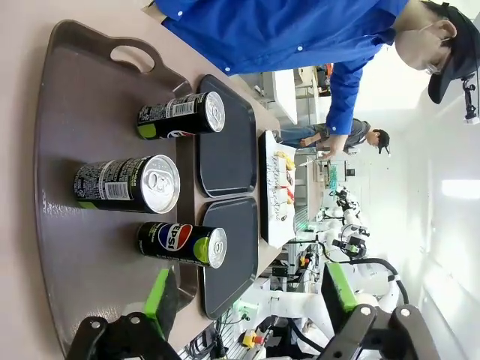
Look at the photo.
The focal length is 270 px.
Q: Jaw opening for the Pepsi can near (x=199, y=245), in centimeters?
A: 4.7
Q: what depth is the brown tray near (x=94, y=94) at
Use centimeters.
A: 29.2
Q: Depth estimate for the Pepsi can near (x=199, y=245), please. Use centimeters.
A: 31.3
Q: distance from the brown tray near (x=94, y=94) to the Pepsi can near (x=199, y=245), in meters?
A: 0.228
